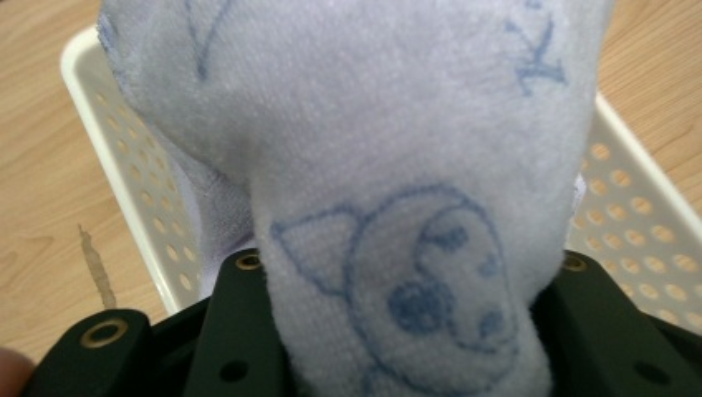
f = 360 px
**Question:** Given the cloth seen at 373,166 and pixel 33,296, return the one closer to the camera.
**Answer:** the cloth seen at 373,166

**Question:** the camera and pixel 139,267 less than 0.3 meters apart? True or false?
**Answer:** true

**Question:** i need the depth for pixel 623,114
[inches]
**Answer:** approx. 9.6 inches

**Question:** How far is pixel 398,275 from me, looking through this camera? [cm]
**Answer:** approx. 5.4 centimeters

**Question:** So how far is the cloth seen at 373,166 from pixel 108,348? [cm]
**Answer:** approx. 5.4 centimeters

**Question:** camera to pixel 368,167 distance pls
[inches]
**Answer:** approx. 2.1 inches

